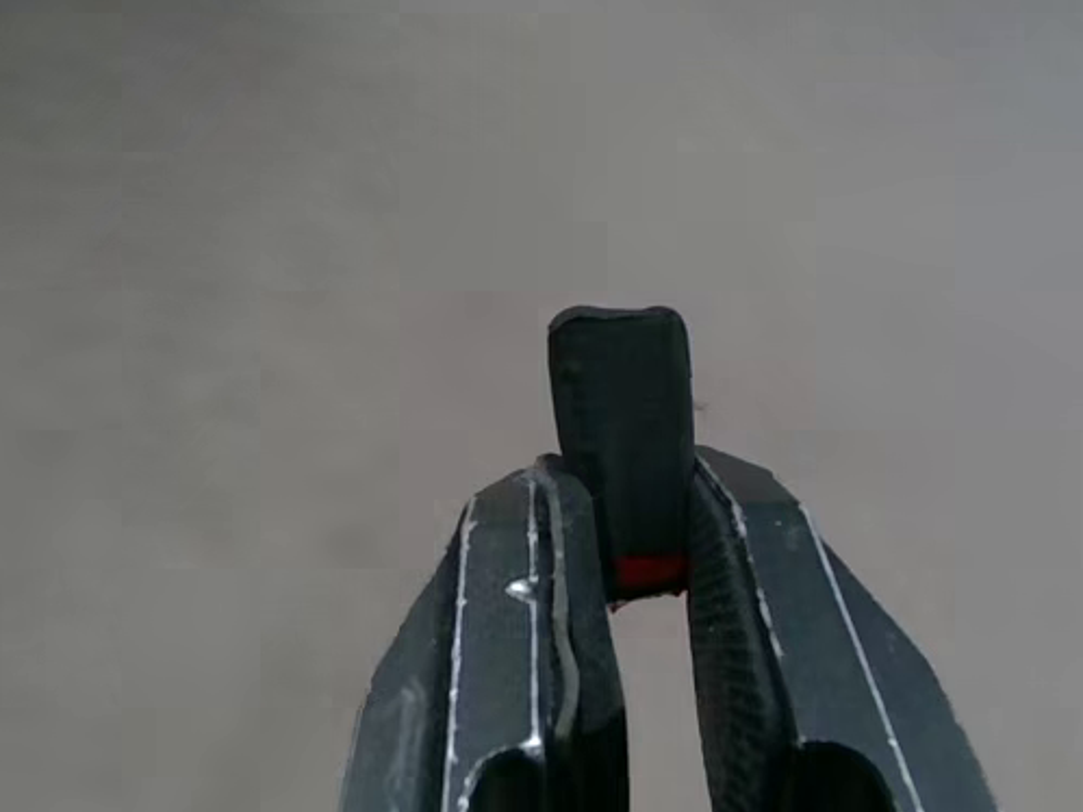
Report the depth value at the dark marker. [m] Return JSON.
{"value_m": 0.093}
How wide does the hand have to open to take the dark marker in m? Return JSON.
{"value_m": 0.014}
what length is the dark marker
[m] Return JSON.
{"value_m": 0.031}
